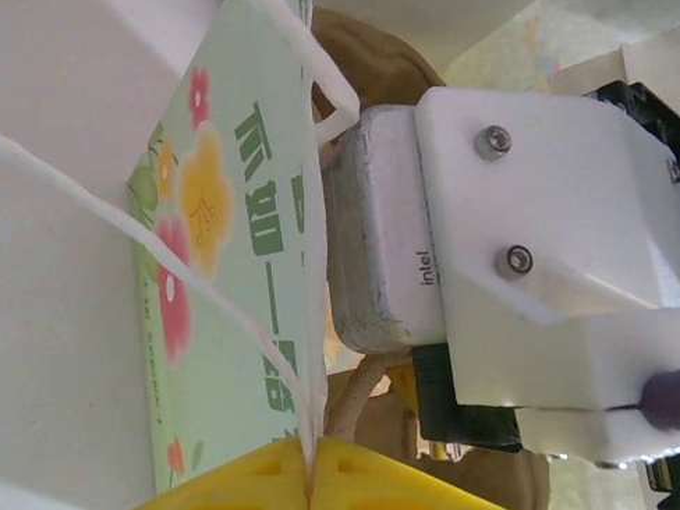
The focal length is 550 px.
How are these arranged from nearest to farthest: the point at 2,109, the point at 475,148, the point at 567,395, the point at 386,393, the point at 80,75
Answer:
1. the point at 567,395
2. the point at 475,148
3. the point at 386,393
4. the point at 2,109
5. the point at 80,75

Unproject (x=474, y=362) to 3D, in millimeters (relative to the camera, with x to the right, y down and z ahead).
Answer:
(20, 16, 82)

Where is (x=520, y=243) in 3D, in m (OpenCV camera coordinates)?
(0.028, -0.002, 0.087)

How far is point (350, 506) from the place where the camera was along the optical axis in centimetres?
6.9

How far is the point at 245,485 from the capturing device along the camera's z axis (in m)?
0.07

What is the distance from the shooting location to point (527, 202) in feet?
0.30

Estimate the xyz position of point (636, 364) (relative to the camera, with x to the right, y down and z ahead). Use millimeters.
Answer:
(36, 13, 68)

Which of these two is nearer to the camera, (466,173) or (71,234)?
(466,173)

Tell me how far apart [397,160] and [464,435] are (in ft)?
0.15

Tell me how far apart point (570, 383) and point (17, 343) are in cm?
29.2

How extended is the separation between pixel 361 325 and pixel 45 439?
0.26 meters

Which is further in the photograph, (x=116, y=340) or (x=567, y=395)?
(x=116, y=340)

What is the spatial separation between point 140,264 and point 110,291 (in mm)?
23

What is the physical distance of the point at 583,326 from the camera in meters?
0.07

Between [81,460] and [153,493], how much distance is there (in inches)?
1.76

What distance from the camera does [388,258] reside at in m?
0.09

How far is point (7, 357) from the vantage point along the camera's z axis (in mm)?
276

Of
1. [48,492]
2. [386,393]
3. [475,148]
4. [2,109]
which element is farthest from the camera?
[2,109]

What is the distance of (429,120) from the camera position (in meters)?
0.09

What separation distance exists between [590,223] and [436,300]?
3.0cm

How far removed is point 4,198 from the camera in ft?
0.95

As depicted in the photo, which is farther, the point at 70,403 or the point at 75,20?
the point at 75,20

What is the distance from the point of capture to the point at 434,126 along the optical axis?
9.0 cm
